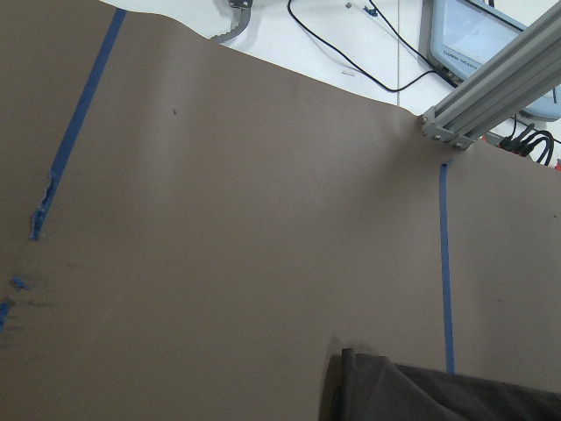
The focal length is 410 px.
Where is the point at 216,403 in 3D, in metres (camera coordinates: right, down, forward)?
(-0.051, 0.151, 0.323)

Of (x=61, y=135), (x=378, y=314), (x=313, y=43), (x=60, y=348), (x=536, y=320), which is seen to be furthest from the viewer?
(x=313, y=43)

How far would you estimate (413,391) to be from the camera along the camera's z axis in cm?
38.0

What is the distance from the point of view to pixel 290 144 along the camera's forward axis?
43.6 centimetres

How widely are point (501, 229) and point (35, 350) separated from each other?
50.0 cm

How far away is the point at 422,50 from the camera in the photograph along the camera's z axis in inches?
29.12

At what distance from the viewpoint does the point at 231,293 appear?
1.175 feet

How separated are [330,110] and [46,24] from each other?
0.983 feet

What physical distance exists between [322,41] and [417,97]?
0.19 metres

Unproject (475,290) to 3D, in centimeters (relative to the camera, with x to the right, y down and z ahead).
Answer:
(21.6, 8.7, 45.3)

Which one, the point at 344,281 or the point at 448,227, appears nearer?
the point at 344,281

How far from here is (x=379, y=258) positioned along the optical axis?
424mm

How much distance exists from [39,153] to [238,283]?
0.663 feet

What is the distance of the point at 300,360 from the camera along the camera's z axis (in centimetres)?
35.8

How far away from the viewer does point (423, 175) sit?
48.6cm

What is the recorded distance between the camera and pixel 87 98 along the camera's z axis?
14.76 inches

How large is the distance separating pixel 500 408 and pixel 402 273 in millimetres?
162

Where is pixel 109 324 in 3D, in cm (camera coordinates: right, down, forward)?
(-13.4, 8.6, 31.7)

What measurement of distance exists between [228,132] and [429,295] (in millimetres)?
270

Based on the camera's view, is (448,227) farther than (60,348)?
Yes

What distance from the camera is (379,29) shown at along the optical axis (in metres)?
0.72

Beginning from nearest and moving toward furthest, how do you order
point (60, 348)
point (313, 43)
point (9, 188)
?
point (60, 348) < point (9, 188) < point (313, 43)

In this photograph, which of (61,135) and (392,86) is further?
(392,86)
